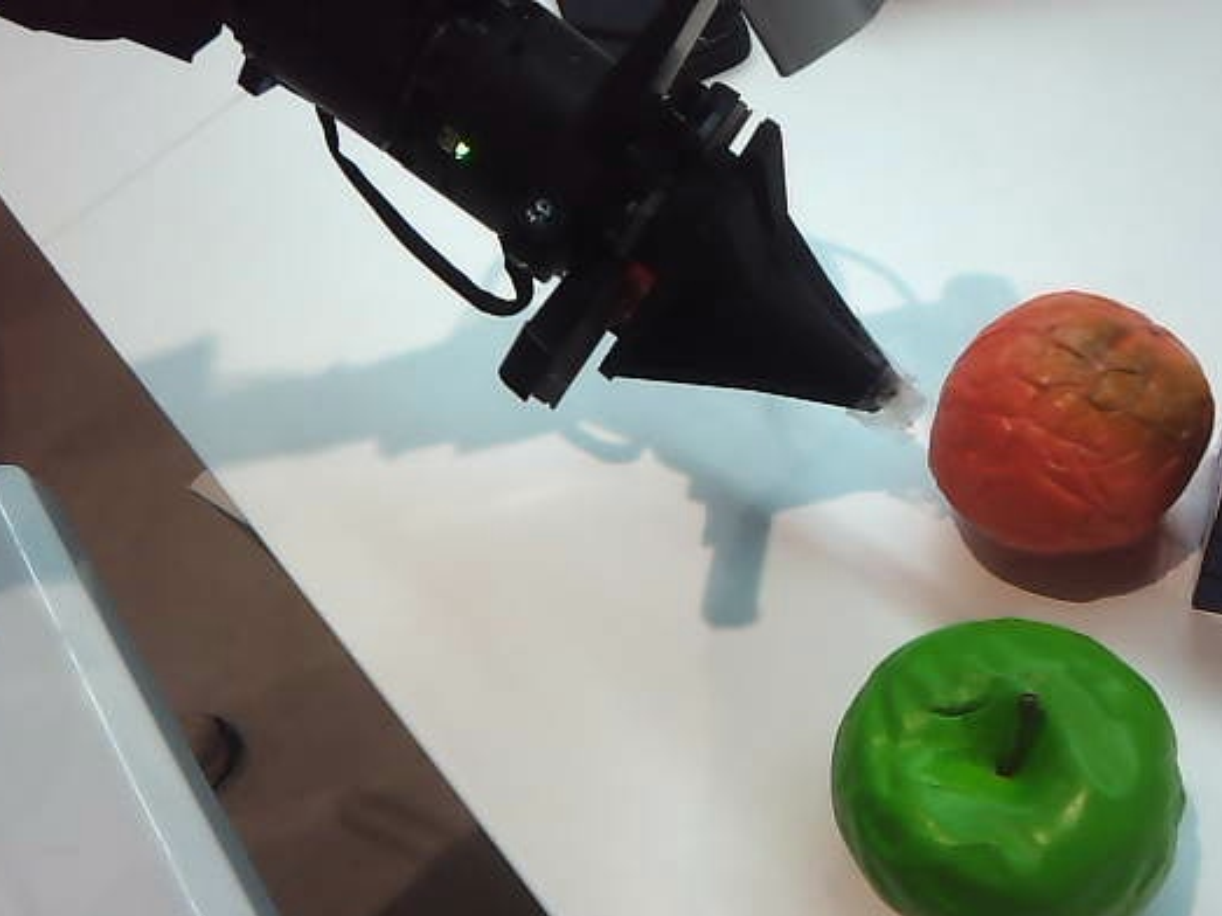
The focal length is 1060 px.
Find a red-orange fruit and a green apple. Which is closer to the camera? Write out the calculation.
Red-orange fruit: pixel (1066, 421), depth ≈ 27.5 cm
Green apple: pixel (1012, 783), depth ≈ 23.9 cm
Comparison: 23.9 < 27.5
Closer: green apple
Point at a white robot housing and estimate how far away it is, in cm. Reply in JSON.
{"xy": [33, 819], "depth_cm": 39.6}
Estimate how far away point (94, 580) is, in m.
0.476
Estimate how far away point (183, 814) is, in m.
0.383
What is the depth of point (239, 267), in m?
0.528
